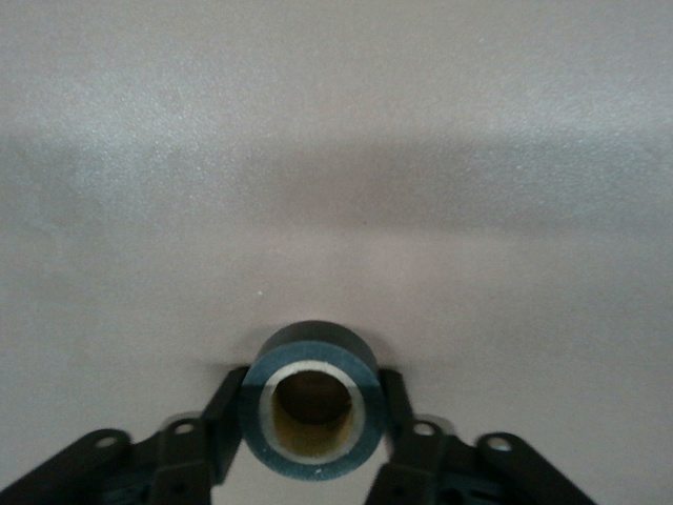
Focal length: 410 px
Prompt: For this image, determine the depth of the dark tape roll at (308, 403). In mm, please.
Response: about 155 millimeters

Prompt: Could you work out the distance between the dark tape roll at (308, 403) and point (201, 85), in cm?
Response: about 11.8 centimeters

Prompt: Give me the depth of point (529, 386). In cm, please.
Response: about 15.1 centimeters

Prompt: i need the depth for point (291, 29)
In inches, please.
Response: about 5.0 inches

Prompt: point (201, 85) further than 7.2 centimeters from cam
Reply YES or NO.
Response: YES

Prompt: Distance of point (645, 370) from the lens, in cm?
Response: about 14.9 centimeters

